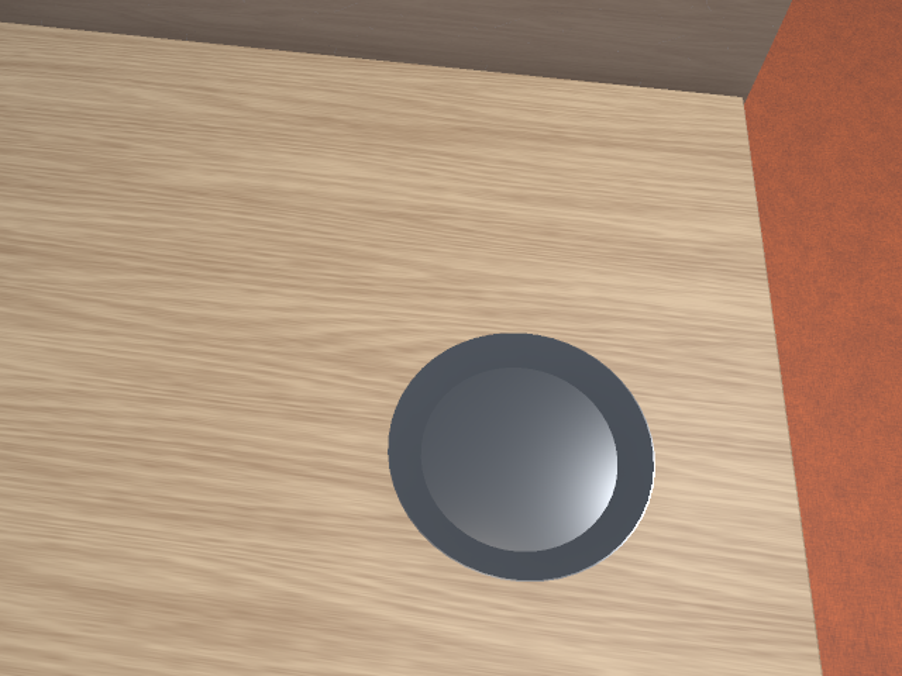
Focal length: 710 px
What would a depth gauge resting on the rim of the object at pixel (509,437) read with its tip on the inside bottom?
about 1.7 cm

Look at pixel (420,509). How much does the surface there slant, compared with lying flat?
about 33°

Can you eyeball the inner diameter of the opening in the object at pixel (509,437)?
about 21.7 cm

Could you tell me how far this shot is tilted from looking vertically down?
about 32°

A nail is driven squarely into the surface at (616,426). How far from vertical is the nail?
about 31°

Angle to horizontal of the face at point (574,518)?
about 0°

